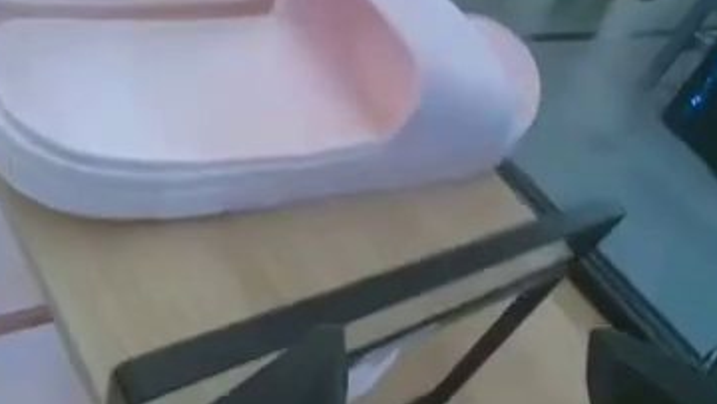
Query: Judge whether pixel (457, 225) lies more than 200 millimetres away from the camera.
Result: Yes.
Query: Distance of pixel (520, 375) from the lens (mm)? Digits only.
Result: 412
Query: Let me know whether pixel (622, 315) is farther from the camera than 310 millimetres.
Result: Yes.
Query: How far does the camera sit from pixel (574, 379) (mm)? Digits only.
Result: 422
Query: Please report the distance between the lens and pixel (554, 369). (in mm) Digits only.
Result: 424
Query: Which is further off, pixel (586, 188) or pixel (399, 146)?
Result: pixel (586, 188)
